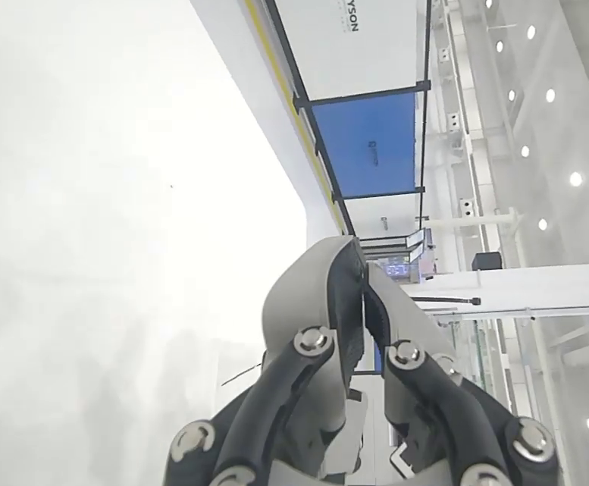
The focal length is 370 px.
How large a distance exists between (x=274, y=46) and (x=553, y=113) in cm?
395.6

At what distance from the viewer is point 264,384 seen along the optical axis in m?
0.08

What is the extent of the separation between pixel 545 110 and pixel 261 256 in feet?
17.75

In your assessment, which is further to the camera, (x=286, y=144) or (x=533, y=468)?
(x=286, y=144)

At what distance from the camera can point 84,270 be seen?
266 mm

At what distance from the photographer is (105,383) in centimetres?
26.9

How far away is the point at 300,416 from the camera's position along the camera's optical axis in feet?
0.28

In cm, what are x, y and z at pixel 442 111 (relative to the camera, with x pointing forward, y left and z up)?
(501.3, -228.2, 202.7)

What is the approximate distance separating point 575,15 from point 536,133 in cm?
141.9

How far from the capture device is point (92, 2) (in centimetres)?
29.5

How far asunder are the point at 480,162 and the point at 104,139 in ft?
18.89

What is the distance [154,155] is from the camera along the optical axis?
344 millimetres

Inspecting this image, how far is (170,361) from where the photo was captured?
33.4 cm

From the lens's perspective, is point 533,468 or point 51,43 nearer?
point 533,468

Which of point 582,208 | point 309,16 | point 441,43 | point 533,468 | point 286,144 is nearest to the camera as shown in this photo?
point 533,468

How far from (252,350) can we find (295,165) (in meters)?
2.35

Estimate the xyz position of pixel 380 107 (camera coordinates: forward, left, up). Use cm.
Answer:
(267.2, -68.8, 107.2)

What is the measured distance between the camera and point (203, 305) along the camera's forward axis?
39.2 cm

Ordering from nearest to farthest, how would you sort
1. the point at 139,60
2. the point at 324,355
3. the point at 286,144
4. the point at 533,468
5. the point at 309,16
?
the point at 533,468, the point at 324,355, the point at 139,60, the point at 309,16, the point at 286,144

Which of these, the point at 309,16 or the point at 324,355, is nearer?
the point at 324,355

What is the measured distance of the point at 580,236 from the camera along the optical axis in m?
3.64

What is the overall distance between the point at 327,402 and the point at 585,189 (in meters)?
5.01

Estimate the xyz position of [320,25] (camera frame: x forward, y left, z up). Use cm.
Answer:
(221.0, -17.8, 135.3)
